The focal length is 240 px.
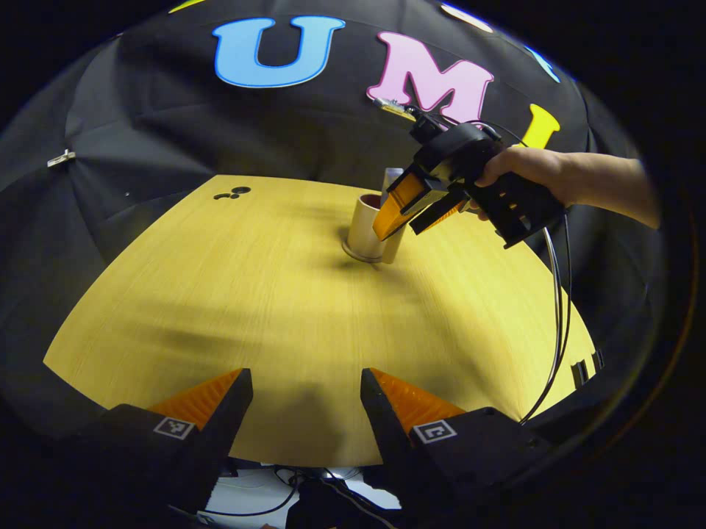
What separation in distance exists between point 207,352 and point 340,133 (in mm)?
652

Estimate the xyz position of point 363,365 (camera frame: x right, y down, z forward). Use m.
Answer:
(0.016, 0.133, 0.252)

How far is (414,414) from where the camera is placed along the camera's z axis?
9.2 centimetres

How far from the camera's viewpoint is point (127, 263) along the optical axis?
0.875 ft

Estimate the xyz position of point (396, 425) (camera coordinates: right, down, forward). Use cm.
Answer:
(2.4, 8.2, 8.3)

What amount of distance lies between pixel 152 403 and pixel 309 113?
735 millimetres

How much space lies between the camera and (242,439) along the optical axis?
0.473 ft

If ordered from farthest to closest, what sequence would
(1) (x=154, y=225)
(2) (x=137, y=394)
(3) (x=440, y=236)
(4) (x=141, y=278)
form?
1. (3) (x=440, y=236)
2. (1) (x=154, y=225)
3. (4) (x=141, y=278)
4. (2) (x=137, y=394)

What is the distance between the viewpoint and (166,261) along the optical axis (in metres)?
0.299

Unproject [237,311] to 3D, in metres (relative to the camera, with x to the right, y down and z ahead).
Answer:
(-0.145, 0.068, 0.267)

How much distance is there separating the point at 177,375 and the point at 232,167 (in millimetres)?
680

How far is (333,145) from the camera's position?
59.6 cm

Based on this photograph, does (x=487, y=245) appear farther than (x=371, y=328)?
Yes

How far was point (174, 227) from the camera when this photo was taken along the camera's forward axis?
374mm

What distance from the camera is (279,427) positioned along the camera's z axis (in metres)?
0.167

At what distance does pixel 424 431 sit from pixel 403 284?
322 millimetres

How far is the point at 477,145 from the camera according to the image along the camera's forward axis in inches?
6.24

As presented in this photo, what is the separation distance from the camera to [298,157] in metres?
0.620

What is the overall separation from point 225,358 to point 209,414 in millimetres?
161

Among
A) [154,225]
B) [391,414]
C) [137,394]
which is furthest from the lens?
[154,225]

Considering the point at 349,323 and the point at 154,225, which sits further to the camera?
the point at 154,225

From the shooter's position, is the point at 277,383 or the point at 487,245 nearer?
the point at 277,383

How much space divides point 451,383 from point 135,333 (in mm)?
413
